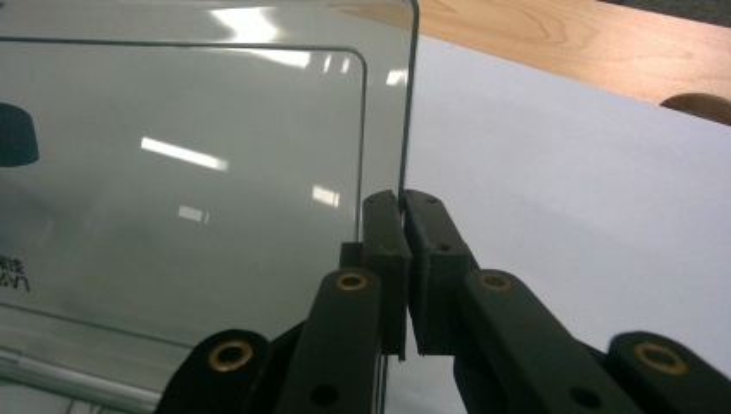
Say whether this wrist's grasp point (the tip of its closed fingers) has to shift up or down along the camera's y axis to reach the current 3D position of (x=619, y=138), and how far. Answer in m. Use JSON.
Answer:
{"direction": "up", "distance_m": 0.042}

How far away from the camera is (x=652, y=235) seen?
6.72 inches

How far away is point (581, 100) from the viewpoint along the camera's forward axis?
0.682ft

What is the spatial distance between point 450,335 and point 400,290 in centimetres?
1.4

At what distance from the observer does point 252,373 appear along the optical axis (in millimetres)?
53

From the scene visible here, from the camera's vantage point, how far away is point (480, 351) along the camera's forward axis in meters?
0.06

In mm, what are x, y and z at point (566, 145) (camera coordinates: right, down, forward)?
(107, -32, 197)

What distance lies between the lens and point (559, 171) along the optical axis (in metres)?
0.19

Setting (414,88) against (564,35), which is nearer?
(414,88)

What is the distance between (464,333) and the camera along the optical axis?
70mm

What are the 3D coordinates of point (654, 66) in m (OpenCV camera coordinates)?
(0.184, -0.089, 0.236)

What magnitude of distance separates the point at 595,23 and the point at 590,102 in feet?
0.31

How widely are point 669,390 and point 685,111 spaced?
241 millimetres

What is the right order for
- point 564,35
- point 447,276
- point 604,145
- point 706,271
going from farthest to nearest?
1. point 564,35
2. point 604,145
3. point 706,271
4. point 447,276

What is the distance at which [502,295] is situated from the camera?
0.223 ft

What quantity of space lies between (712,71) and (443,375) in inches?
9.73

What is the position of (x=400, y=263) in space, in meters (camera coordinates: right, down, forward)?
(0.008, 0.012, 0.078)

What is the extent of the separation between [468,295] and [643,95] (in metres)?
0.24

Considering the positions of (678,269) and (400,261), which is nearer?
(400,261)

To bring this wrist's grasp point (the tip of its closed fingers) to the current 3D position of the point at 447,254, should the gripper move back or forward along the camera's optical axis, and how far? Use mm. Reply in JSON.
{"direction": "back", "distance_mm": 36}

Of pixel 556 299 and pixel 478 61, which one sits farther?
pixel 478 61

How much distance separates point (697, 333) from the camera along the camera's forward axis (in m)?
0.15

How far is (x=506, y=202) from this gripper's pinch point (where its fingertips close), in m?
0.10

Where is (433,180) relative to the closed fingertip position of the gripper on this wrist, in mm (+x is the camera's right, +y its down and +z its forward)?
(28, -20, 87)

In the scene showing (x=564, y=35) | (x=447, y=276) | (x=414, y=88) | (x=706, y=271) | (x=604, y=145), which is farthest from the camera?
(x=564, y=35)

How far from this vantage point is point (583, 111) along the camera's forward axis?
0.674ft

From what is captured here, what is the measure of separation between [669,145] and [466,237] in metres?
0.12
